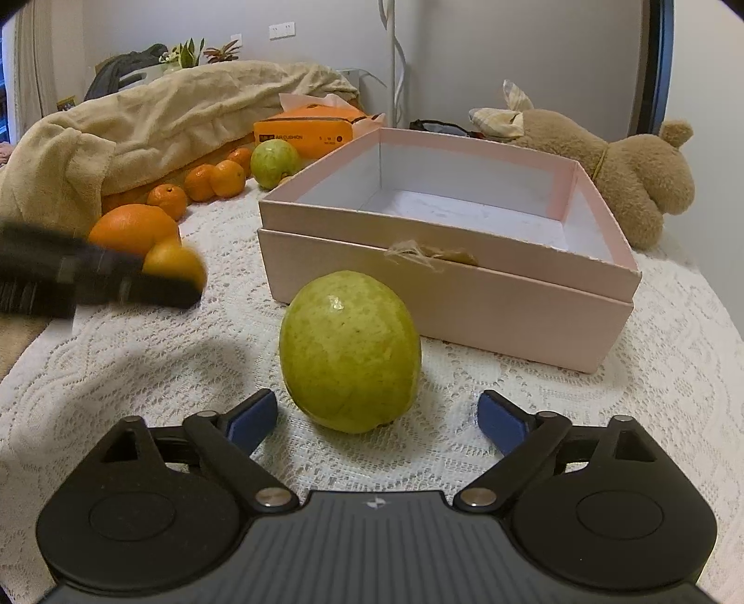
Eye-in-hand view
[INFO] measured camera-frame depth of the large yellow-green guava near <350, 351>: 10.6cm
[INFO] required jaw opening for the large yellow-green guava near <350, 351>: 4.9cm
